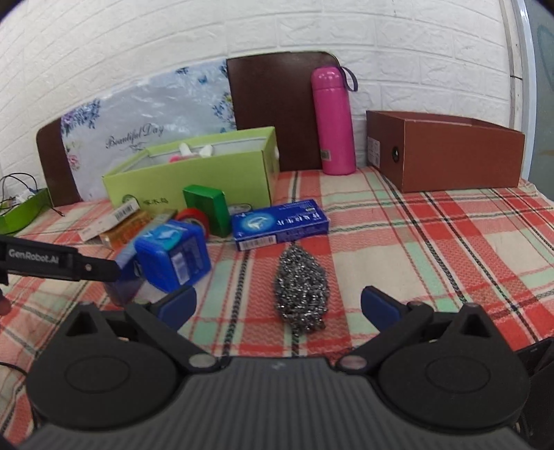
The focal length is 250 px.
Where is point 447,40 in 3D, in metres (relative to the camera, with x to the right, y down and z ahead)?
(0.379, -0.412, 0.368)

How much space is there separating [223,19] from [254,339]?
0.555 m

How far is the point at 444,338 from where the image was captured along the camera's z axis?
0.195 feet

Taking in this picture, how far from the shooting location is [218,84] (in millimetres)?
444

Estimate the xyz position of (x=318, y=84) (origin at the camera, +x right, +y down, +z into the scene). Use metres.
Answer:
(0.070, -0.242, 0.397)

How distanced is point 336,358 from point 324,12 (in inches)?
22.20

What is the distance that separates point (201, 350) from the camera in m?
0.061

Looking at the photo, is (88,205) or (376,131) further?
(88,205)

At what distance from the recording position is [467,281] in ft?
0.648

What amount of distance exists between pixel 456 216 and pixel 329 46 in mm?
391

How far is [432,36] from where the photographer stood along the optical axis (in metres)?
0.371

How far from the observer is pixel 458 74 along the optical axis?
40.3cm

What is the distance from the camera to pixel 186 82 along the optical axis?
440mm

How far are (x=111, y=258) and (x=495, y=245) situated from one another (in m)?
0.500

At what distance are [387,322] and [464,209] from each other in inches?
12.28

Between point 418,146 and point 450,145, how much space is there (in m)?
0.060

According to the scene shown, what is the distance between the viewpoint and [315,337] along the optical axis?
181mm

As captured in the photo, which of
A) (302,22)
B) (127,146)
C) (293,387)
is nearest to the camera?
(293,387)

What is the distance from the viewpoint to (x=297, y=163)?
514 mm

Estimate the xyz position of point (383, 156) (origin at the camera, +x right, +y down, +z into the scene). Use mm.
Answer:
(185, -118, 413)

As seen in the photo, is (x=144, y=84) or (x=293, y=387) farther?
(x=144, y=84)

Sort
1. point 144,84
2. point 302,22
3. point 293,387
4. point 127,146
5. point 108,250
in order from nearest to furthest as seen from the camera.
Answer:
point 293,387 → point 108,250 → point 302,22 → point 144,84 → point 127,146

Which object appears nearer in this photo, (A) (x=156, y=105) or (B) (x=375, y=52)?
(B) (x=375, y=52)
